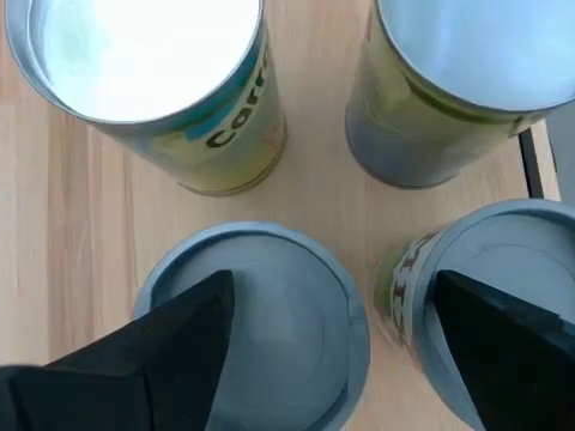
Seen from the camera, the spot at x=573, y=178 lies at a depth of 1.003 m.
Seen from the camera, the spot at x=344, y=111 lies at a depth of 0.199 m.
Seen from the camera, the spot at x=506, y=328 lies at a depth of 0.074 m.
